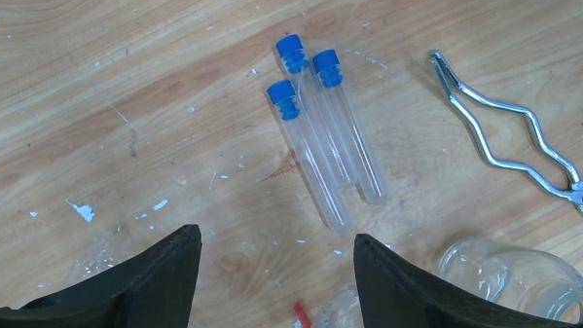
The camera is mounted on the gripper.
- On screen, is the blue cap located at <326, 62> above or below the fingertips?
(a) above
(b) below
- (a) above
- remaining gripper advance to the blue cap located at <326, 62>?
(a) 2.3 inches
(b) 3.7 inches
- (b) 3.7 inches
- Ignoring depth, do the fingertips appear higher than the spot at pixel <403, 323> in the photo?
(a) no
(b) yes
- (b) yes
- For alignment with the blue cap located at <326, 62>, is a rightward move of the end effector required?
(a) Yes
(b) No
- (a) Yes
